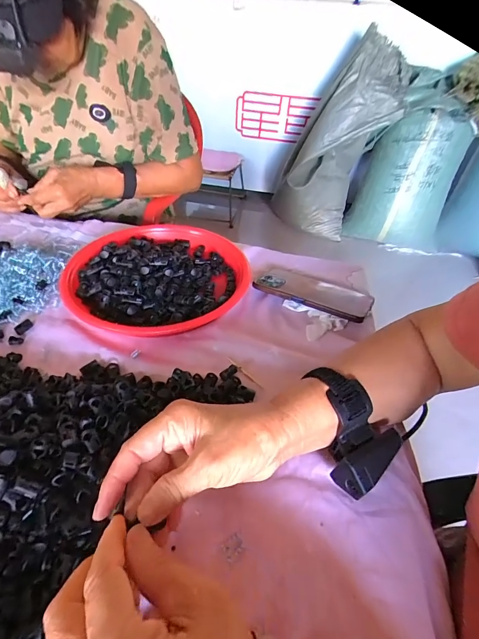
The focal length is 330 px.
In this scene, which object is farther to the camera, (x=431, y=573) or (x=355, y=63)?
(x=355, y=63)

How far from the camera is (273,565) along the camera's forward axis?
0.251m

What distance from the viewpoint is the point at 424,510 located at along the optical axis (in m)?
0.287

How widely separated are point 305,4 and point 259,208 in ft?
2.992

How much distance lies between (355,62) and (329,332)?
135.8 cm

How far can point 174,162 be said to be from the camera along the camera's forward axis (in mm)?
684

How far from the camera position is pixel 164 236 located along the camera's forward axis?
1.851 feet

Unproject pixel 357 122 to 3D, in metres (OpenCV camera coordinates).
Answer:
(0.469, -0.780, 1.315)

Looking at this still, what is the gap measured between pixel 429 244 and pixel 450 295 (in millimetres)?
268

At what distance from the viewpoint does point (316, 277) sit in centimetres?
52.8

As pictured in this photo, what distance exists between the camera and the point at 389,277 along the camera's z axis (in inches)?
63.76

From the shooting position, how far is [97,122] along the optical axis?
62.4cm

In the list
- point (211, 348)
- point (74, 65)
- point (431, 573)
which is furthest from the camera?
point (74, 65)

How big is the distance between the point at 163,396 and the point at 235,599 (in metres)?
0.169

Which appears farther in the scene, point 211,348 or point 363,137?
point 363,137

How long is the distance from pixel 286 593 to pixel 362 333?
0.986ft

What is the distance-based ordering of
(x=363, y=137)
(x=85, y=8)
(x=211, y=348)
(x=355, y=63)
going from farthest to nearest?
(x=363, y=137) → (x=355, y=63) → (x=85, y=8) → (x=211, y=348)

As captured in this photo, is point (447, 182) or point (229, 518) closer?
point (229, 518)

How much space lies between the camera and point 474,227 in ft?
4.920

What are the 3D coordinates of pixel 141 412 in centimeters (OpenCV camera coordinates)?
(-9.2, 8.7, 31.1)

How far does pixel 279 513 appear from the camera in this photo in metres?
0.275

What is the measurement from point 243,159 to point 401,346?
5.742ft

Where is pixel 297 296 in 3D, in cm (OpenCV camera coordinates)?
(8.0, -3.1, 45.5)
